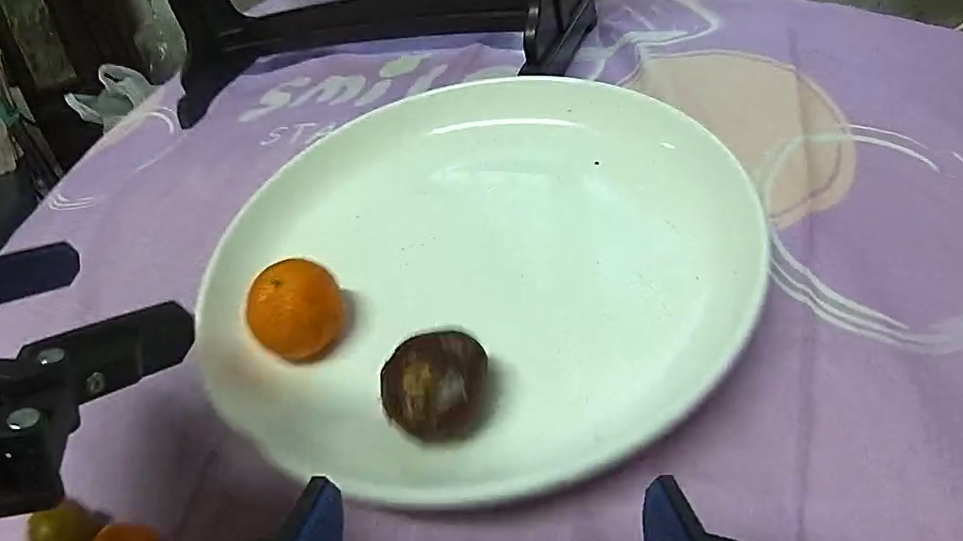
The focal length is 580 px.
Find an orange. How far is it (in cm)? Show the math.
Position in the image: (295, 306)
Edge pixels: (271, 350), (321, 266)
Span in pixels = √((321 − 271)² + (350 − 266)²) = 98 px
Physical span ≈ 4.2 cm
Depth = focal length × physical span ÷ span in pixels = 580 × 4.2 ÷ 98 = 24.9 cm
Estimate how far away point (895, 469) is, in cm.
16.7
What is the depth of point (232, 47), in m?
0.467
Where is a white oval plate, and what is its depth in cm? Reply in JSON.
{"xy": [577, 225], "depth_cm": 26.9}
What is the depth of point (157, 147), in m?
0.441
